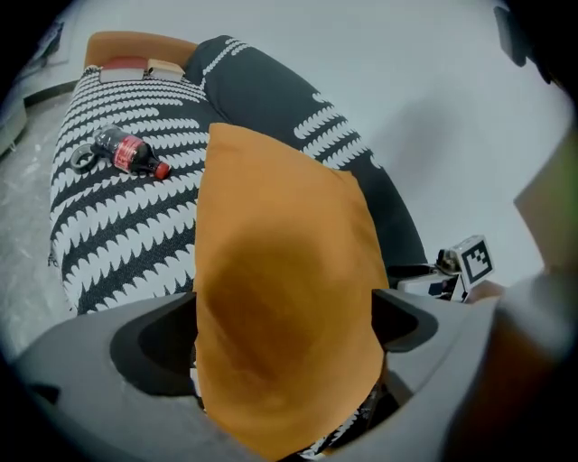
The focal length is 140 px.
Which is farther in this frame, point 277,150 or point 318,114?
point 318,114

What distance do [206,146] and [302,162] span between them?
265 millimetres

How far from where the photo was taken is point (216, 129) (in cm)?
18.9

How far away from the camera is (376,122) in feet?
1.06

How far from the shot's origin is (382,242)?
39.7cm

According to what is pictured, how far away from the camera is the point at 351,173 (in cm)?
36.2

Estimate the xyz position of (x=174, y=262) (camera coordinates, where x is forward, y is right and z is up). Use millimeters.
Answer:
(154, -160, -47)

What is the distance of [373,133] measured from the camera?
0.34 meters

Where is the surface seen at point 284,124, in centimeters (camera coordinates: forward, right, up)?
(37.0, -1.5, 32.7)

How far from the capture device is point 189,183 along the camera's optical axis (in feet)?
0.72

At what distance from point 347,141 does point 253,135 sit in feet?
0.95

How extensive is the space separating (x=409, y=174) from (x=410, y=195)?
7.0 cm

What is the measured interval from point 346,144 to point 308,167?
0.23 metres

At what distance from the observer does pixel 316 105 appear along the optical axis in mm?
331

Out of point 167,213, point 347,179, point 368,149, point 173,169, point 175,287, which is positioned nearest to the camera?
point 175,287

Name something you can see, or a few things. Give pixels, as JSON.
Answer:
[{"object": "pillow", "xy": [280, 271]}, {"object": "dark ring", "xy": [83, 158]}]

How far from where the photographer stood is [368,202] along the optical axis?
372mm

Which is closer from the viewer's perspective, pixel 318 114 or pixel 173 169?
pixel 173 169
